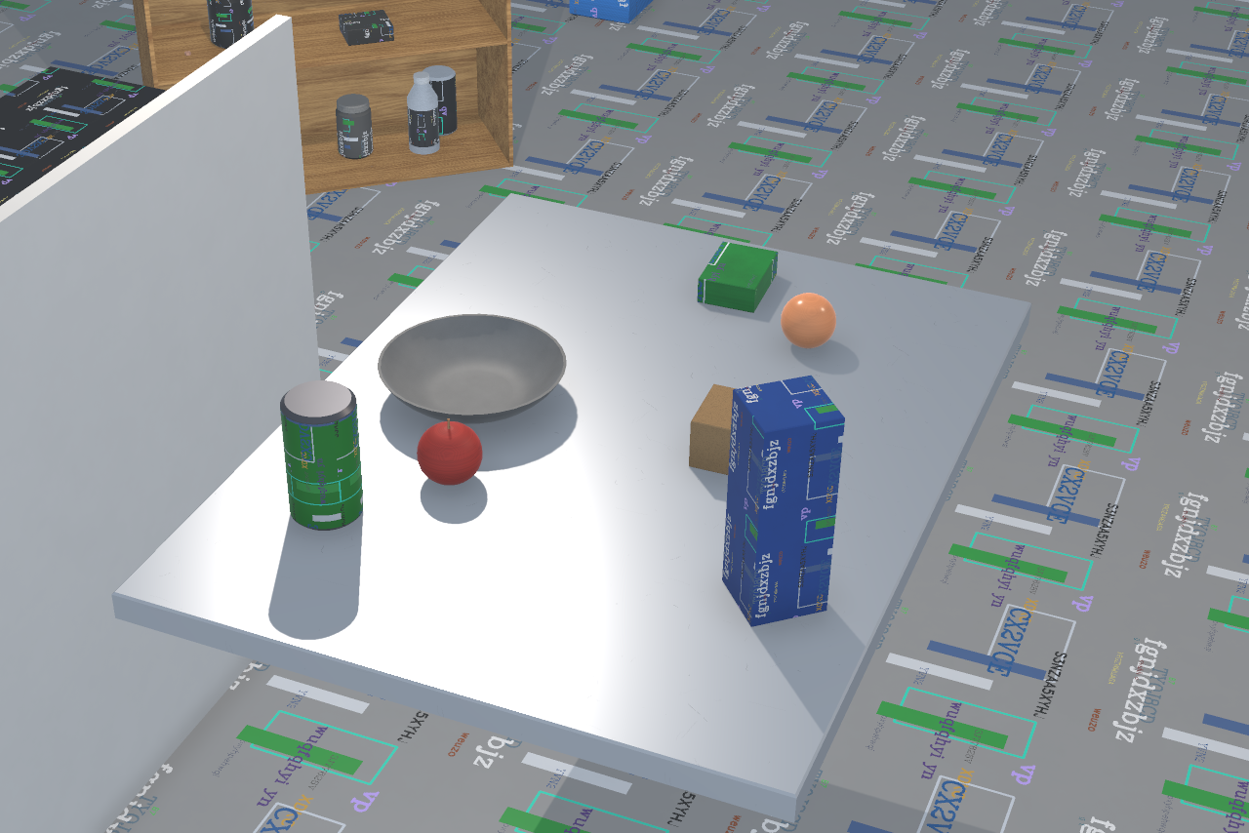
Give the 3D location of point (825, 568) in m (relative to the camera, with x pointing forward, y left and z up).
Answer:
(1.672, -0.168, -0.127)

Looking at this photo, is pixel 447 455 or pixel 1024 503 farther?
pixel 1024 503

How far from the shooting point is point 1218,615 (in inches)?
107.07

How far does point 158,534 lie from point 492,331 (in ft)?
1.798

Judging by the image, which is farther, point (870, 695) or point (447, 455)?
point (870, 695)

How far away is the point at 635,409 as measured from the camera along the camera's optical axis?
195.2 centimetres

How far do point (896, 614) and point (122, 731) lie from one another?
1.030m

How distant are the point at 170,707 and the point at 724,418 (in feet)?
3.076

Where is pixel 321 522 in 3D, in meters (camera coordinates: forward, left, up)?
(1.771, 0.268, -0.094)

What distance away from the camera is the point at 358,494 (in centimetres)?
178.1

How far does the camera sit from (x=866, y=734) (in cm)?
251.2

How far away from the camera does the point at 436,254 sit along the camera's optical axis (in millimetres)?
3509

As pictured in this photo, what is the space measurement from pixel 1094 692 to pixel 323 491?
4.071 ft

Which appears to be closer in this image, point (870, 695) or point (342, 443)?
point (342, 443)

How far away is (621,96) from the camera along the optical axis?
406.3 centimetres

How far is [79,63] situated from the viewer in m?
4.146

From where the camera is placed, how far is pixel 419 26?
3691 millimetres

